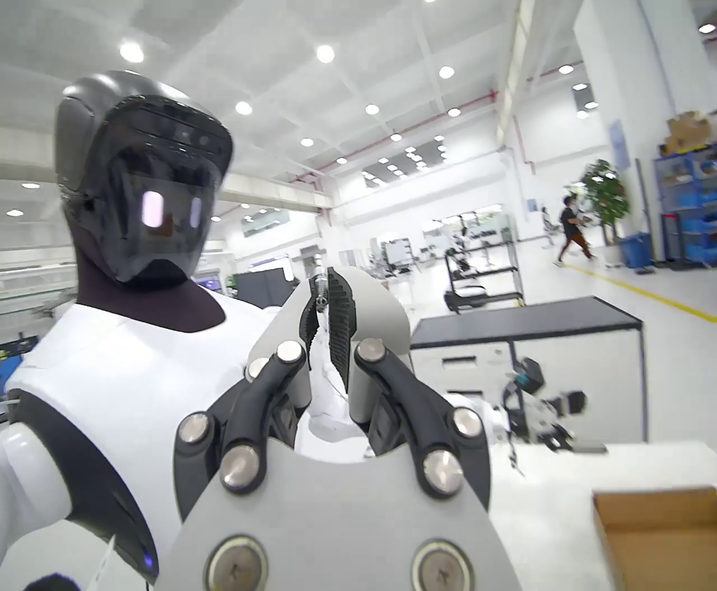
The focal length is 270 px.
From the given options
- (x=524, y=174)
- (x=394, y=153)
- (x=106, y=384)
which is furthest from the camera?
(x=394, y=153)

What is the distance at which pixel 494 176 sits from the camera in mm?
6440

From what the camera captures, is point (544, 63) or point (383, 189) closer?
point (544, 63)

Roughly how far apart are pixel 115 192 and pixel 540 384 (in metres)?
0.65

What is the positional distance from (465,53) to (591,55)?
6.345 ft

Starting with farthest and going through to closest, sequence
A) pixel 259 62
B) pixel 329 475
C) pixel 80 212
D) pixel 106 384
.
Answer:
pixel 259 62 > pixel 80 212 > pixel 106 384 > pixel 329 475

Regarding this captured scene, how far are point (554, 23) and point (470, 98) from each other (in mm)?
2294

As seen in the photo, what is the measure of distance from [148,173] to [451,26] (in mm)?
5347

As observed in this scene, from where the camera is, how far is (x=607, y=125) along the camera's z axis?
3.22 m

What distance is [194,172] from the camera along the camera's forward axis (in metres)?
0.30

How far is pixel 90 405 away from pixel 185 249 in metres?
0.18

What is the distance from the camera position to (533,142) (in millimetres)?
5701

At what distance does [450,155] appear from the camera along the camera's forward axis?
265.62 inches

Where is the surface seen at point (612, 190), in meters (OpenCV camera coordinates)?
(3.887, -1.388, 3.515)

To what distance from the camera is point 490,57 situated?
4427mm

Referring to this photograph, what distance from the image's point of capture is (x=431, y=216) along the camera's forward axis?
697.2 cm

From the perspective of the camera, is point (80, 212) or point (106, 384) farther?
point (80, 212)

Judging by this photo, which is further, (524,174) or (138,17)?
(524,174)

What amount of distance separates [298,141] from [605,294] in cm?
589.6

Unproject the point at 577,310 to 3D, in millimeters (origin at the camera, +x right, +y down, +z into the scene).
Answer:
(841, 88, 906)

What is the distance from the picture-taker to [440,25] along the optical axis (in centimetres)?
361.2

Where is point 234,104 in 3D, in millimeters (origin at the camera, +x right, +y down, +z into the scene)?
(-1715, -2888, 4184)

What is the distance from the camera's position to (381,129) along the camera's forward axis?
6.15 m
